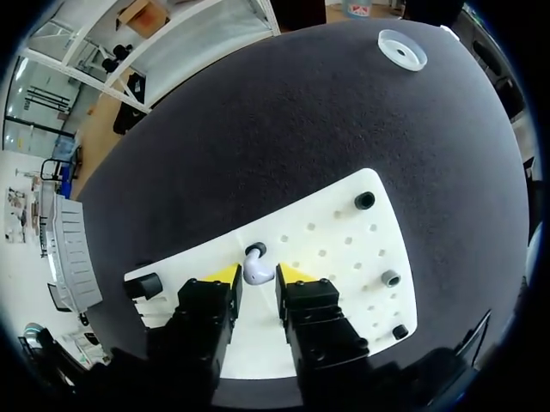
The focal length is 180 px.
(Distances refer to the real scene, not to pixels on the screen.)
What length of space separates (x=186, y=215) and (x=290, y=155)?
0.346ft

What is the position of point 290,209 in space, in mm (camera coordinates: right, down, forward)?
(18, 7, 126)

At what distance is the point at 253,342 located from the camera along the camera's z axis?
125 millimetres

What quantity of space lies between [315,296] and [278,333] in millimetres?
77

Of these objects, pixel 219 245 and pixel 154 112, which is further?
pixel 154 112

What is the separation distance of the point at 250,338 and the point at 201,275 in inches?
2.85

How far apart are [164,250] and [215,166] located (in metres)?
0.101

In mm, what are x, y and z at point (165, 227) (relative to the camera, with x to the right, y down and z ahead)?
(-100, 27, 162)

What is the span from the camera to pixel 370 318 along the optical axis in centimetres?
10.3

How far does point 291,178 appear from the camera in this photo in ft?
0.437

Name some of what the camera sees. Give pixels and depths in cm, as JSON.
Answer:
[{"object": "earbud", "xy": [256, 265], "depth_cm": 10.2}]

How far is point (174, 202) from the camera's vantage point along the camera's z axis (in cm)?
16.1

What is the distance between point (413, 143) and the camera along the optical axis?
0.108m

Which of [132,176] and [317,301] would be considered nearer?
[317,301]

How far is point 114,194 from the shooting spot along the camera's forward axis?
0.644 ft

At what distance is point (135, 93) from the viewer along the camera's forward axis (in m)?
1.048

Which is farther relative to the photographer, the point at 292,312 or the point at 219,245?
the point at 219,245

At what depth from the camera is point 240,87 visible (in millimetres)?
151
